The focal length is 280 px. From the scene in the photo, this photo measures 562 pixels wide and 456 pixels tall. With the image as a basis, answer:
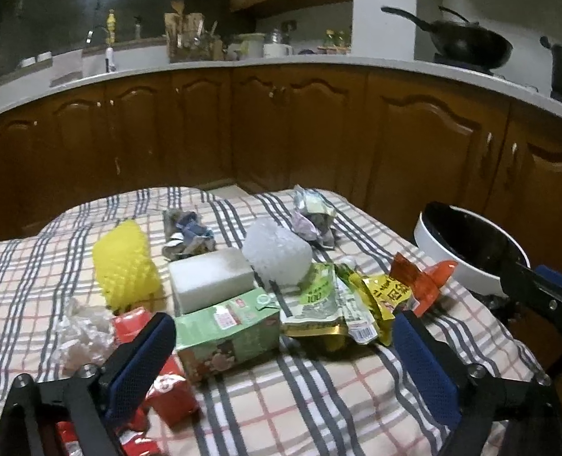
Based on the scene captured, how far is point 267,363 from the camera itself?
208mm

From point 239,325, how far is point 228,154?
4.967 ft

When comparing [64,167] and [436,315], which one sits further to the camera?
[64,167]

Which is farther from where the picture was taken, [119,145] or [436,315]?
[119,145]

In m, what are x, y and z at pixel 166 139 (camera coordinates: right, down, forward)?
(-0.604, -0.471, 1.325)

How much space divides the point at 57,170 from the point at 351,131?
4.411ft

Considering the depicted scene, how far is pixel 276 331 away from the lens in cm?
21.1

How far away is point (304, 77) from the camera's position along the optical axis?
37.58 inches

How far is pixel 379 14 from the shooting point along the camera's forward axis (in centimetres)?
86.0

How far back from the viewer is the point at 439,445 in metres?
0.13

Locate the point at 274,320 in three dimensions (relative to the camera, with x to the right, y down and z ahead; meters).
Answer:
(-0.005, 0.071, 0.203)

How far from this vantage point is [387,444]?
13.8 centimetres

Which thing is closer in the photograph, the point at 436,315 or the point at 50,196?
the point at 436,315

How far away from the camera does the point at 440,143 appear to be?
62.4 cm

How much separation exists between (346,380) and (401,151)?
71.7cm

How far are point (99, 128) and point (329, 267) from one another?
1.35m

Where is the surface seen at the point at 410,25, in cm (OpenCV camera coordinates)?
(50.5, -80.6, 78.0)

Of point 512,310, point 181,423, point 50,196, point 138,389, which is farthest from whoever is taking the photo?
point 50,196

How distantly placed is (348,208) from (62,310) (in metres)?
0.43

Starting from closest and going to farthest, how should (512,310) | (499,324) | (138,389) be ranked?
(138,389) → (499,324) → (512,310)

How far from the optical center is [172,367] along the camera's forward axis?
150 mm

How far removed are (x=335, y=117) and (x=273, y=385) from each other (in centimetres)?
90.4

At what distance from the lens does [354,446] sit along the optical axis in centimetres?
14.1
